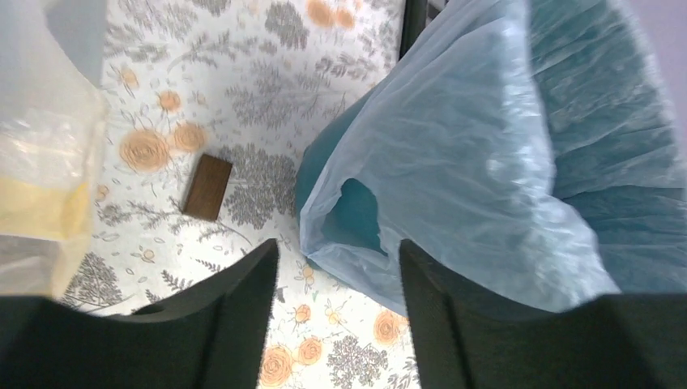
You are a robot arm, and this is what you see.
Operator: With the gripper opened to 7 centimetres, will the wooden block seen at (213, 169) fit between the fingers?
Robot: Yes
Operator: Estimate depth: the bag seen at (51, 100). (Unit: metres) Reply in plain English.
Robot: The distance between the lens and the bag seen at (51, 100) is 0.157 metres.
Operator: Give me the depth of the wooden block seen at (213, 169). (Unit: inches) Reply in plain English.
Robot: The wooden block seen at (213, 169) sits 13.0 inches from the camera.
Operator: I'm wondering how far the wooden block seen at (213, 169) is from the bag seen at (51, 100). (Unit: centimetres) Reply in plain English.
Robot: The bag seen at (51, 100) and the wooden block seen at (213, 169) sit about 17.4 centimetres from each other.
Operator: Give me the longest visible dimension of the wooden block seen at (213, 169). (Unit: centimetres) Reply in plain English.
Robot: The longest side of the wooden block seen at (213, 169) is approximately 6.0 centimetres.
